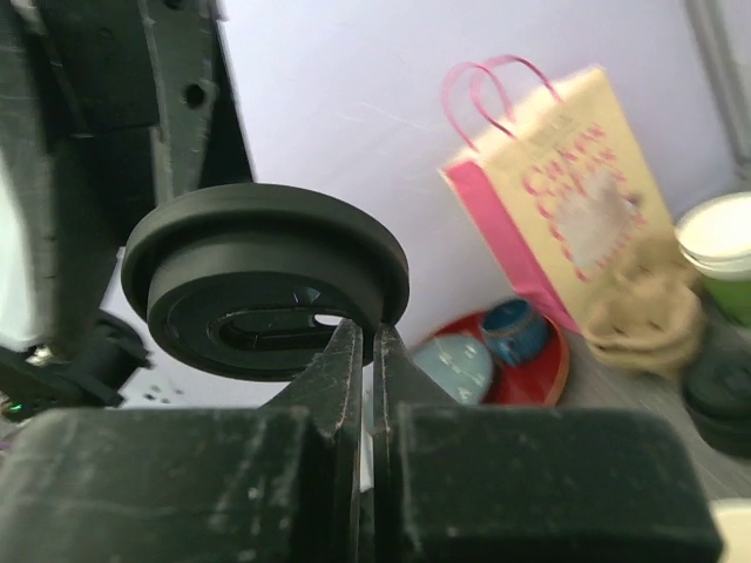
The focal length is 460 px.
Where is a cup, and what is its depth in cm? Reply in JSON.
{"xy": [514, 331], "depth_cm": 60.4}
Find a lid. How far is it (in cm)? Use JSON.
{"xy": [712, 233], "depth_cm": 44.0}
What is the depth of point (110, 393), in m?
0.391
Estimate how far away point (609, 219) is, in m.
0.595
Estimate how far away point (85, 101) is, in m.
0.169
